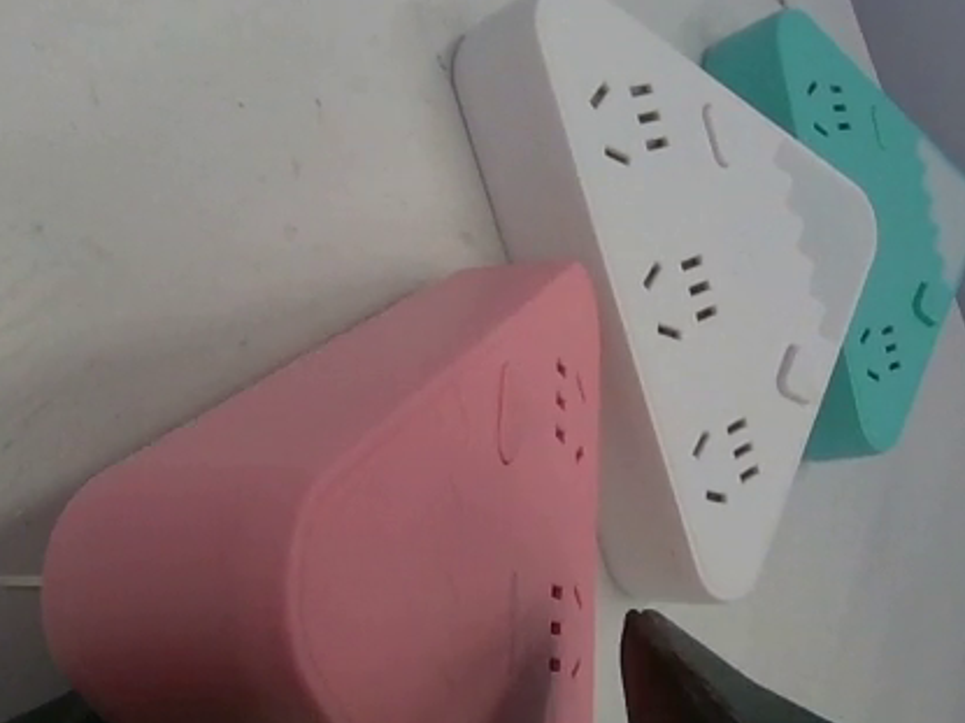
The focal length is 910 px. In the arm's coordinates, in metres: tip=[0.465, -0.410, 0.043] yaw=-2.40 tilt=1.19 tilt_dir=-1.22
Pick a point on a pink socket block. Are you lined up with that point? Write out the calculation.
Pink socket block: pixel (322, 598)
Spot straight below the gripper: (422, 622)
Offset right in the image ≈ -0.046 m
Offset up in the image ≈ 0.000 m
Image right, in the arm's axes = (cos(yaw), sin(yaw)) = (cos(-2.40), sin(-2.40)) = (-0.737, -0.675)
Image up, in the arm's axes = (-sin(yaw), cos(yaw)) = (0.675, -0.737)
Move = offset right × image right + offset up × image up = -0.046 × (-0.737, -0.675) + 0.000 × (0.675, -0.737) = (0.034, 0.031) m
Goal = tip + move = (0.465, -0.410) + (0.034, 0.031) = (0.499, -0.379) m
Distance to move = √(0.034² + 0.031²) = 0.046 m
Lined up (within 0.02 m)? 0.046 ≥ 0.02, so no
